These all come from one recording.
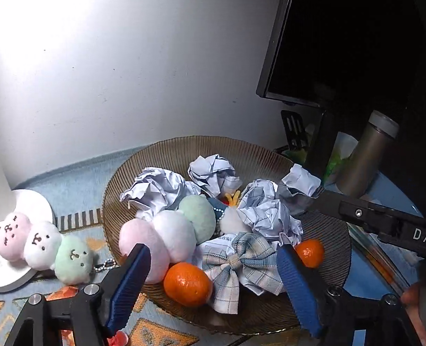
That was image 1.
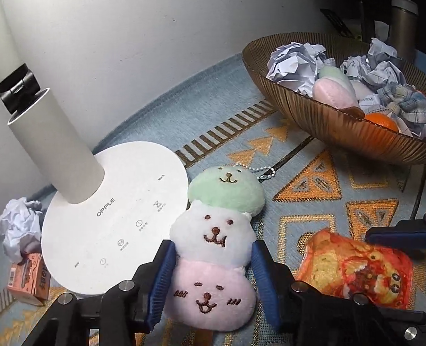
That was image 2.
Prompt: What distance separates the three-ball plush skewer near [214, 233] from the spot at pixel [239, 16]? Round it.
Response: Approximately 0.30 metres.

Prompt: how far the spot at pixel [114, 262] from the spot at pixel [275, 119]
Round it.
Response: Approximately 0.21 metres.

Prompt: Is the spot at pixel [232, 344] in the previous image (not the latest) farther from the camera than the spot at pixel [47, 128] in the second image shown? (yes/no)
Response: Yes.

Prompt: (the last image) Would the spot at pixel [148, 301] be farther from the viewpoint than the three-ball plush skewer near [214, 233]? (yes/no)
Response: No.

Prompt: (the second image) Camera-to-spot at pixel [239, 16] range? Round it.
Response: Approximately 0.25 metres.

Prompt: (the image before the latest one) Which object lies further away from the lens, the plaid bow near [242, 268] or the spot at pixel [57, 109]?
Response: The spot at pixel [57, 109].

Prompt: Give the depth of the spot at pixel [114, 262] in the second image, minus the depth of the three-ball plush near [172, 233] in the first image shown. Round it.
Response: -0.04 metres.

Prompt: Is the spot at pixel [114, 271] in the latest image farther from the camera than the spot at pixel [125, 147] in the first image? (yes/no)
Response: No.

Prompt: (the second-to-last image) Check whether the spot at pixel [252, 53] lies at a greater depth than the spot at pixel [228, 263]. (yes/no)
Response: Yes.

